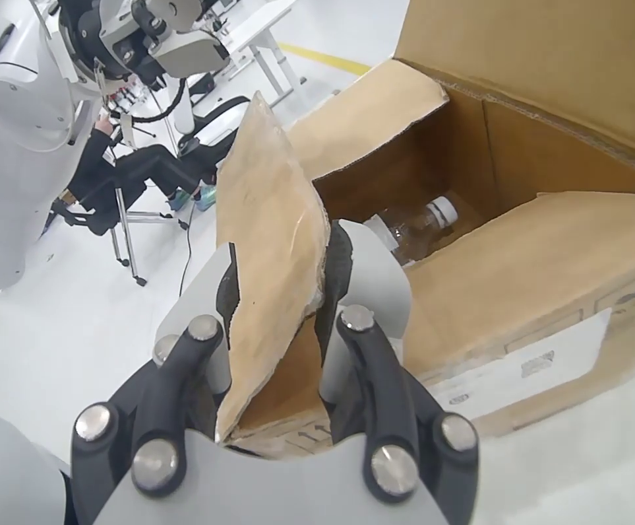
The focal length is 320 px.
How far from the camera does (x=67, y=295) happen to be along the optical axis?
7.721 feet

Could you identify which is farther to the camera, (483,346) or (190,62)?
(190,62)

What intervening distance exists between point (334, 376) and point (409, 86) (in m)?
0.30

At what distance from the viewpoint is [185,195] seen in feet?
7.46

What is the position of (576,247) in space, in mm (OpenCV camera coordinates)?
(117, -6, 151)

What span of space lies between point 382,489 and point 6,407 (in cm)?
277.6

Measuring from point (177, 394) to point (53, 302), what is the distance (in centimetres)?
320.9

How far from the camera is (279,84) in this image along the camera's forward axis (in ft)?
8.10

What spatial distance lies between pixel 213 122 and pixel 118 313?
135.7 cm

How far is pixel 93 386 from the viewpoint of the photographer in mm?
1525

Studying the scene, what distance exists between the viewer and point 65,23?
0.21 meters

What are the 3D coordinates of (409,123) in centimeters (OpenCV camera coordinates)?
(7.6, -11.6, 27.1)

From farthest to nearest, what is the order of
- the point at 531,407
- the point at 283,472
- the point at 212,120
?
the point at 212,120, the point at 531,407, the point at 283,472

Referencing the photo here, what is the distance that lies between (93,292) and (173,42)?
2.56m

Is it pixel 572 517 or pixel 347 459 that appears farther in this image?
pixel 572 517

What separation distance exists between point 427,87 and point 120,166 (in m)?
1.79

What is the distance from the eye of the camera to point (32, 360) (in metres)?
1.96

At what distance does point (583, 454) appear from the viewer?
0.706 ft

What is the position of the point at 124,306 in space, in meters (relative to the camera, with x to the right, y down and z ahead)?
(-1.198, 0.280, 1.848)

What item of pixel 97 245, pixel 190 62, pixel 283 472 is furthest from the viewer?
pixel 97 245

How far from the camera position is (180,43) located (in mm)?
170

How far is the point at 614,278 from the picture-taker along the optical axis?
0.13m

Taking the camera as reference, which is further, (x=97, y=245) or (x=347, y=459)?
(x=97, y=245)
